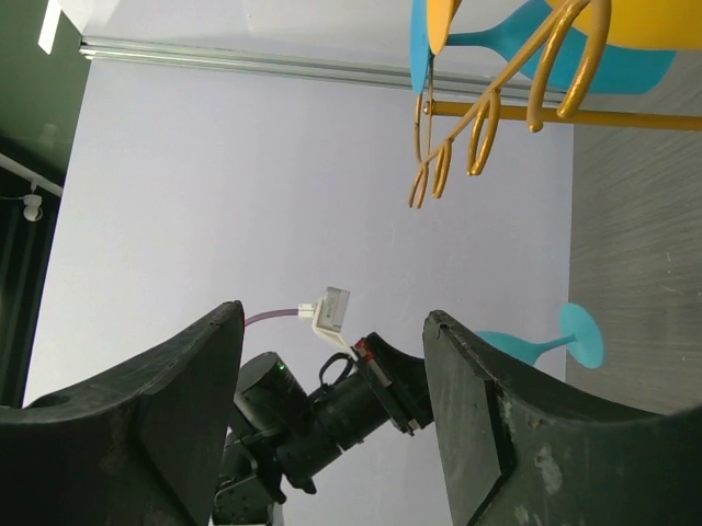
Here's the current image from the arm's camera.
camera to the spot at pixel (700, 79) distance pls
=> About 54.2 cm from the camera.
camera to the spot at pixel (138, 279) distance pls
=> About 85.2 cm from the camera.
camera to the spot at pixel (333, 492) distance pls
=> About 81.3 cm from the camera.
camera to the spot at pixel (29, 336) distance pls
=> About 240.9 cm from the camera.
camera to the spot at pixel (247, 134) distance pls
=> About 90.3 cm from the camera.
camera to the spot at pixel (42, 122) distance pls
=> About 206.1 cm from the camera.
